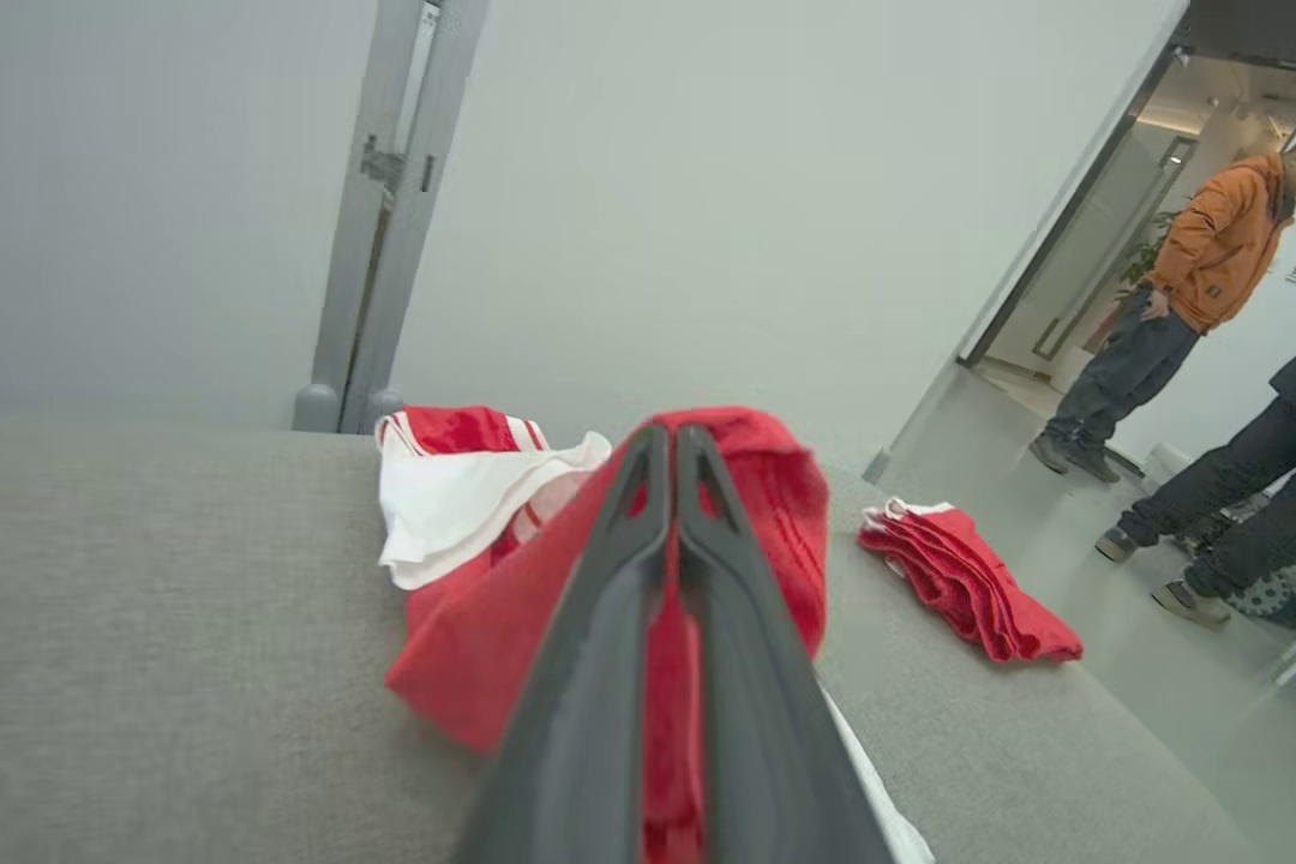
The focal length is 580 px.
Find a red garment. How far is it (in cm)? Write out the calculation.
Position in the image: (933, 547)
Endpoints: (943, 618), (999, 558)
Size in the image = sqrt((999 - 943)^2 + (618 - 558)^2) = 82 px
Actual size ≈ 6.2 cm
Distance = focal length * actual size / size in the image = 580 * 6.2 / 82 = 43.9 cm
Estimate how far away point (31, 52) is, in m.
0.396
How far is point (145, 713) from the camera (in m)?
0.184
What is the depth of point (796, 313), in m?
0.894
